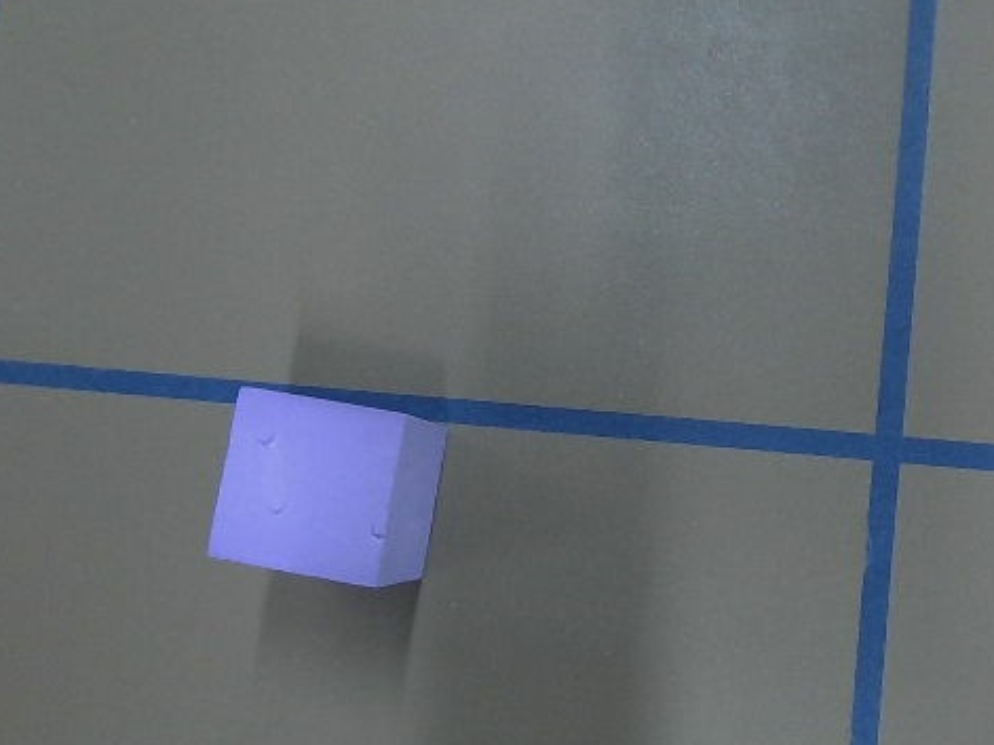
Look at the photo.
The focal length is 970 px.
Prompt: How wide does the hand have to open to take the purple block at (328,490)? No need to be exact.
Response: About 8 cm

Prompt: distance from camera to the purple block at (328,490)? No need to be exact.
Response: About 33 cm

